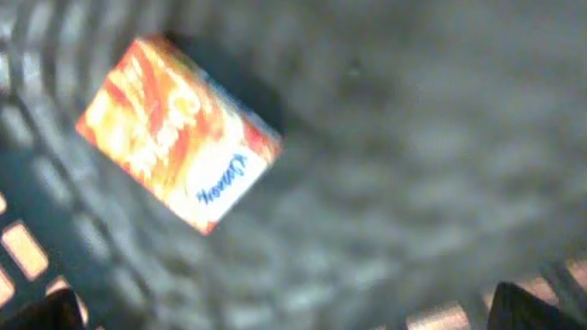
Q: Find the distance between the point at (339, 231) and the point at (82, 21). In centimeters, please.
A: About 15.4 centimeters apart.
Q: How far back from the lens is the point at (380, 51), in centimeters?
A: Around 19.2 centimeters.
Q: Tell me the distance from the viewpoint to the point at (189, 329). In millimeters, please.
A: Around 256 millimeters.
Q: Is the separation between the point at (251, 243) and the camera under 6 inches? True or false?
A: False.
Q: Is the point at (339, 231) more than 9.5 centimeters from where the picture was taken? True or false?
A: True.
